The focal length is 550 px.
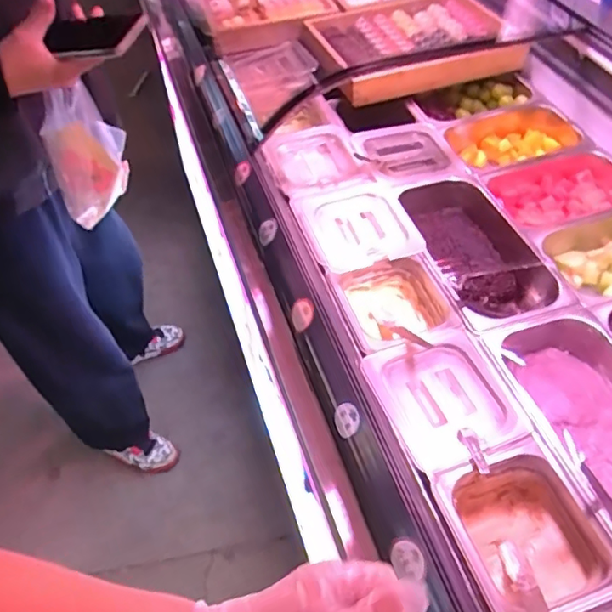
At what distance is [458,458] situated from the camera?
658 mm

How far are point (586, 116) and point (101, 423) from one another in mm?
1353

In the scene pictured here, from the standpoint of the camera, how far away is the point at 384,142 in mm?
1110

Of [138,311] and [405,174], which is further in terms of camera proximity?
[138,311]

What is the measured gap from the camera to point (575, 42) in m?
1.084

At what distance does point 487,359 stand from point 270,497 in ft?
2.749

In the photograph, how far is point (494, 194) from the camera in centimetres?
102.2

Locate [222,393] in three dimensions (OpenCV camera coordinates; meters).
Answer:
(-0.249, 0.262, 1.642)

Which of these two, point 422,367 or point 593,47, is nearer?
point 422,367

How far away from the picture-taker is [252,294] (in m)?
0.933

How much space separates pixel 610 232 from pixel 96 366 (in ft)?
3.462

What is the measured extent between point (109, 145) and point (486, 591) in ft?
2.311

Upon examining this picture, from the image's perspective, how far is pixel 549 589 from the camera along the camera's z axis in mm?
594

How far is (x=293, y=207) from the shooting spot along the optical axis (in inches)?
37.92

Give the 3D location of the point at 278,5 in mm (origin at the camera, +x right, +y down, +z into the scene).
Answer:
(-74, -805, 1478)

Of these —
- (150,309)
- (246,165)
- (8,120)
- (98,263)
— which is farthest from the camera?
(150,309)

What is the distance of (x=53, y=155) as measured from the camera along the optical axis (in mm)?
733

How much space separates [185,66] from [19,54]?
1337 millimetres

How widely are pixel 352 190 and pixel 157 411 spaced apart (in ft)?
3.345

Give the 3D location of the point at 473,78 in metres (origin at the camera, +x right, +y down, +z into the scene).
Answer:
(0.380, -0.517, 1.255)

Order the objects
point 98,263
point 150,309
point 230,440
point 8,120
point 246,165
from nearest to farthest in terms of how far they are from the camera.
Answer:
point 8,120 < point 246,165 < point 98,263 < point 230,440 < point 150,309

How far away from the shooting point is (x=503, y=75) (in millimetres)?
1258

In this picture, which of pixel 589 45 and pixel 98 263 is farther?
pixel 98 263
